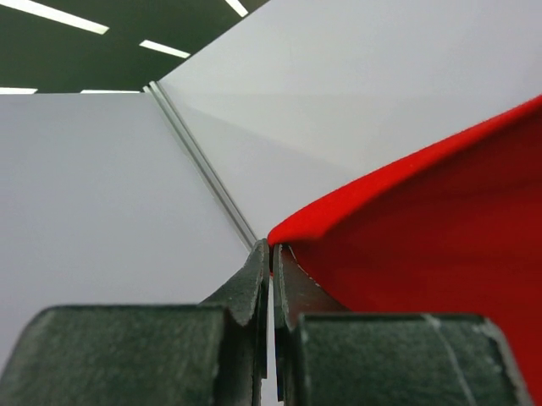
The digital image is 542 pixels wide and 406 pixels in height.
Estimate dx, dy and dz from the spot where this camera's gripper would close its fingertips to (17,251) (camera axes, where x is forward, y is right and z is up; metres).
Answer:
(0.246, -0.309, -0.038)

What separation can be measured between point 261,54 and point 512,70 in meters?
0.509

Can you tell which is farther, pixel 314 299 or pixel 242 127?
pixel 242 127

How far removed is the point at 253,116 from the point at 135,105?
0.829ft

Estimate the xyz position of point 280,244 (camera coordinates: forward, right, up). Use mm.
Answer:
(136, 2, -16)

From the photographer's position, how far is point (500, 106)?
26.71 inches

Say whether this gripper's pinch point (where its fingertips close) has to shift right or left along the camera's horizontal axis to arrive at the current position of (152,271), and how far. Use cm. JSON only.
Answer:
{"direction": "left", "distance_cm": 20.5}

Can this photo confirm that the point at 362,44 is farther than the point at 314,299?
Yes

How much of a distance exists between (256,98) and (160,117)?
22.4 cm

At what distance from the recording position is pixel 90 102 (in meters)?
0.595

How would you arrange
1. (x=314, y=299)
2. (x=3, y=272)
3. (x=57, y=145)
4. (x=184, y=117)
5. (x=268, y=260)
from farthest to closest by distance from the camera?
1. (x=184, y=117)
2. (x=57, y=145)
3. (x=3, y=272)
4. (x=268, y=260)
5. (x=314, y=299)

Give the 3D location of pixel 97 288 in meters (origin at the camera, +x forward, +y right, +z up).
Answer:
(0.461, -0.249, -0.117)

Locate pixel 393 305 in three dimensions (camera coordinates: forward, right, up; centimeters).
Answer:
(16.8, 6.0, -5.2)

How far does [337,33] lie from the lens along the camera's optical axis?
2.214 ft

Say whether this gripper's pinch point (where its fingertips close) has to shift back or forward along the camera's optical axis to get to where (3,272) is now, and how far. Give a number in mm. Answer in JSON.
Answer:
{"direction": "forward", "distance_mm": 225}

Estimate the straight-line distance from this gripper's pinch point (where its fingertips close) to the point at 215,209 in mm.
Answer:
659

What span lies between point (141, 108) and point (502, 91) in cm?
75.4

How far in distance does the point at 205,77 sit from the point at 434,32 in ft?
1.589

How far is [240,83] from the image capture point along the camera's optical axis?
733 mm

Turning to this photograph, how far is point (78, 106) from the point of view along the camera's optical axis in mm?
568

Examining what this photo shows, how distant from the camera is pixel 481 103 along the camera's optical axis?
0.681 metres

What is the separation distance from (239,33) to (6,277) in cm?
59.8

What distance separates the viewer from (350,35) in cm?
67.3

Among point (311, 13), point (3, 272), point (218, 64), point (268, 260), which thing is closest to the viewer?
point (268, 260)

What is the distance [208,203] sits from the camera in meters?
0.778

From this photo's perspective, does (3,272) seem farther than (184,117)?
No

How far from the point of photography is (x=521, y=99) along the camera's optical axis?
26.35 inches
